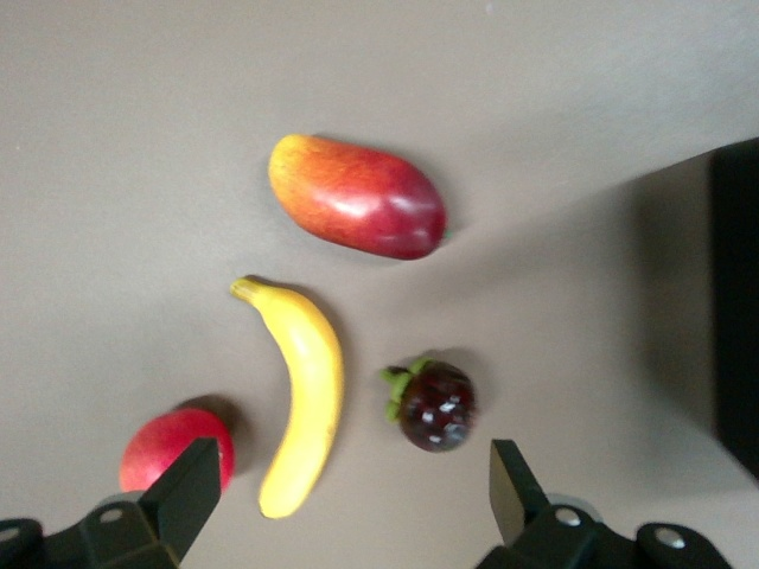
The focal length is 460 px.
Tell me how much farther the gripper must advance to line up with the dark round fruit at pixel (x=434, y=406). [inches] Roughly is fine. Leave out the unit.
5
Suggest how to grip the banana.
Gently, across its middle.
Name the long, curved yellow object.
A banana.
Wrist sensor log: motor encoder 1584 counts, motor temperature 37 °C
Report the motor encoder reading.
The motor encoder reads 1584 counts.
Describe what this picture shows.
Four pieces of fruit, including a banana and a red and yellow mango, lie on a plain grey surface in front of a gripper's two black fingers.
